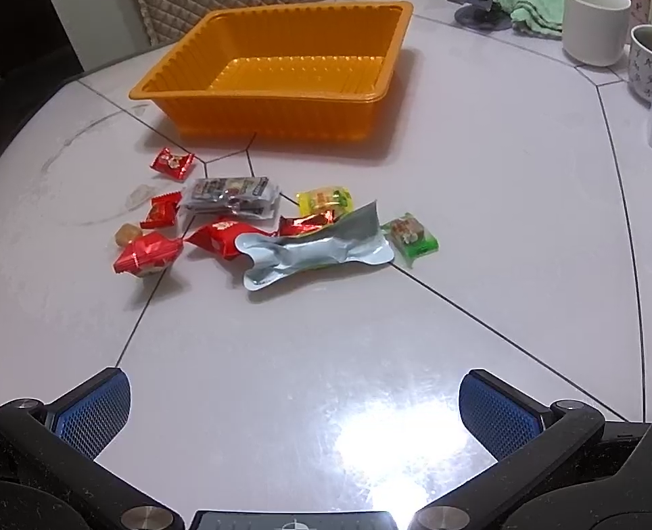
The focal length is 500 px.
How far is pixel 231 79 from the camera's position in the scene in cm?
60.5

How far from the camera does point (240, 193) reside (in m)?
0.429

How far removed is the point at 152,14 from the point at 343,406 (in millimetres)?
1233

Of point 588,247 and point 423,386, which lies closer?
point 423,386

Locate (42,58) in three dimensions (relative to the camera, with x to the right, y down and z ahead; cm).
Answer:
(-179.8, -132.3, 267.6)

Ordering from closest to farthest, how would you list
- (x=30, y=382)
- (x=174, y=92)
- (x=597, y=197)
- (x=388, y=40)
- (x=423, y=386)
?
(x=423, y=386), (x=30, y=382), (x=597, y=197), (x=174, y=92), (x=388, y=40)

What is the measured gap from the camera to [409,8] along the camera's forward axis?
0.524 m

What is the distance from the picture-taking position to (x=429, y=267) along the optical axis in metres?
0.383

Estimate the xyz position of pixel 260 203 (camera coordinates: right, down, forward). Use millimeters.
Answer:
(-56, -53, 431)

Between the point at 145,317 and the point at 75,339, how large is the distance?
0.068 m

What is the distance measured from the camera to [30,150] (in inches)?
23.57

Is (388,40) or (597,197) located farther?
(388,40)

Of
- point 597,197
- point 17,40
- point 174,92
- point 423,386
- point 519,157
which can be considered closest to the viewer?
point 423,386

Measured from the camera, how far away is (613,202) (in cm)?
39.2

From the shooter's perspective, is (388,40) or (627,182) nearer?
(627,182)

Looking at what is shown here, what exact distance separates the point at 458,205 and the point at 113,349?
309 mm

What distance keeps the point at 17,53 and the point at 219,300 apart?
3236mm

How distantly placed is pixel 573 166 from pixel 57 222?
527 mm

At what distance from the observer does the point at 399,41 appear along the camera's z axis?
1.560ft

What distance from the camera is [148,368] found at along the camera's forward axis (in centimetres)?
36.4

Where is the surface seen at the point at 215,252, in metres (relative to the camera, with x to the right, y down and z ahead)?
(-0.093, -0.010, 0.420)

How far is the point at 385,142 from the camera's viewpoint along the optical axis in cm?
48.4

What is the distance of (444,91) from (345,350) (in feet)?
1.067
